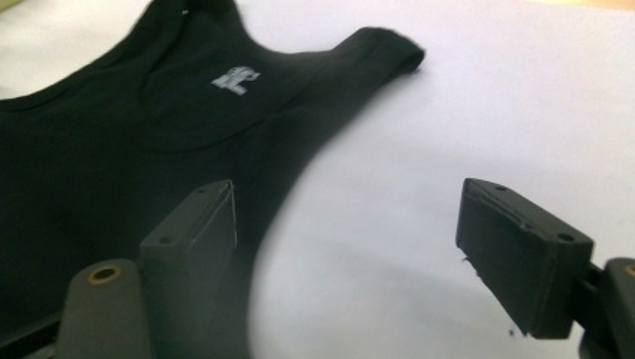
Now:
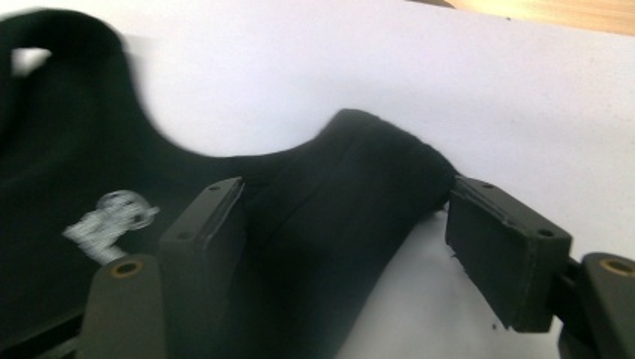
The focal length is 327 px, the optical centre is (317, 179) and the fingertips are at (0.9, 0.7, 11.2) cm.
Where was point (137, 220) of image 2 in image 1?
[249, 77]
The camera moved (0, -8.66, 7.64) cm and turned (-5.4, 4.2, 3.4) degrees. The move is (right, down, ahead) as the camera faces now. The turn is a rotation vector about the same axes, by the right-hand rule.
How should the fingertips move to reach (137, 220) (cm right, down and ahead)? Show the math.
In image 1: (249, 77)
Lens distortion: small
With the camera's turn undone = (249, 77) rotated by (5.4, -4.2, -3.4) degrees = (213, 45)
Shift in y = 45 - 220 = -175 px
Pixels from centre = 45 - 179 = -134 px
Depth = (focal length · move down - pixels from centre · move ahead) / shift = (327 · (-8.66) - (-134) · 7.64) / (-175) = (-2831.82 - (-1023.76)) / (-175) = -1808.06 / (-175) = 10.3 cm
Right of the camera = (x - centre x) · depth / focal length = (137 - 317) · 10.3 / 327 = -5.7 cm
Down from the camera = (y - centre y) · depth / focal length = (220 - 179) · 10.3 / 327 = 1.3 cm
Offset = (right, down, depth) - fingertips = (-5.7, 1.3, 10.3) - (0.9, 0.7, 11.2) = (-6.6, 0.6, -0.9) cm
Between the fingers? no
